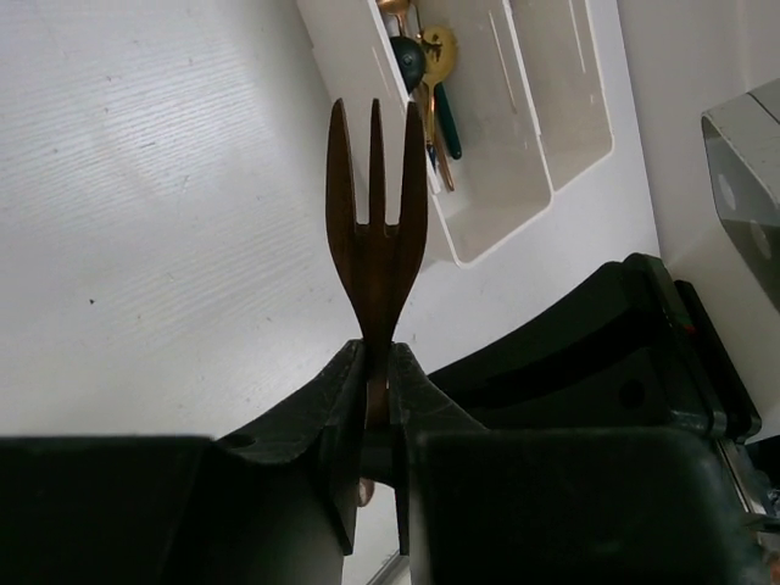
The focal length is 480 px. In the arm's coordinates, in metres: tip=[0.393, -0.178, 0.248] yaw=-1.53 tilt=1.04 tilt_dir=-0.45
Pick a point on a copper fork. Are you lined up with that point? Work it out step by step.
Copper fork: at (378, 256)
Where the gripper would land, going straight down: (177, 318)
Error right in the picture ~ -0.013 m, ignoring height (the point only appears right of the landing spot because of the viewpoint)
Error up in the picture ~ 0.029 m
Picture right, in the arm's axes = (cos(yaw), sin(yaw)) = (cos(-1.53), sin(-1.53)) = (0.041, -0.999)
Picture up, in the arm's axes = (-sin(yaw), cos(yaw)) = (0.999, 0.041)
Move = error right * picture right + error up * picture up = -0.013 * (0.041, -0.999) + 0.029 * (0.999, 0.041) = (0.028, 0.014) m
New position = tip + move = (0.393, -0.178) + (0.028, 0.014) = (0.421, -0.164) m
Length of the move = sqrt(0.028**2 + 0.014**2) = 0.031 m
Lined up (within 0.02 m)? 0.031 >= 0.02, so no
